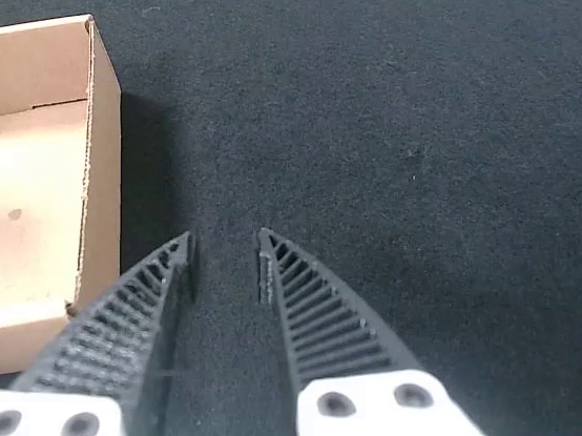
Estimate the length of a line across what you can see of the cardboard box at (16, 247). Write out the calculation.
Physical size ≈ 15.8 cm
Opposite edges: (16, 25), (16, 370)
Size in the image = 370 - 25 = 345 px
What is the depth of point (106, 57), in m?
0.250
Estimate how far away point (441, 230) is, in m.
0.213
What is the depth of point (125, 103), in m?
0.276
